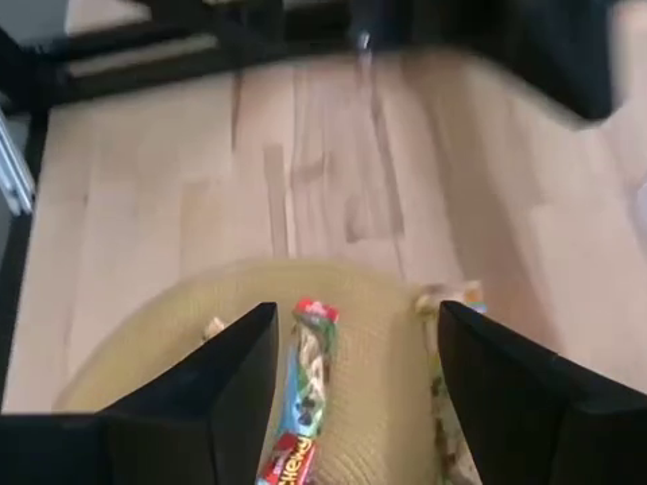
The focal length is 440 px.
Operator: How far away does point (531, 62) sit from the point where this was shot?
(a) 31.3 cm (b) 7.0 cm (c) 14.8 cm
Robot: (c)
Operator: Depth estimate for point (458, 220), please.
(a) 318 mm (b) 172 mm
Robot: (a)
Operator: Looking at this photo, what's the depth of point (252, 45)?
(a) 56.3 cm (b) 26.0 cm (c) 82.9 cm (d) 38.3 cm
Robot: (d)
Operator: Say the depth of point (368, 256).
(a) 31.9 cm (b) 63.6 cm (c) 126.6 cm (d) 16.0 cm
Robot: (a)
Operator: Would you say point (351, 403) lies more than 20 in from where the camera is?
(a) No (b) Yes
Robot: (a)
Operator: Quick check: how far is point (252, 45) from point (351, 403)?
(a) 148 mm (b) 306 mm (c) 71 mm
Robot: (b)
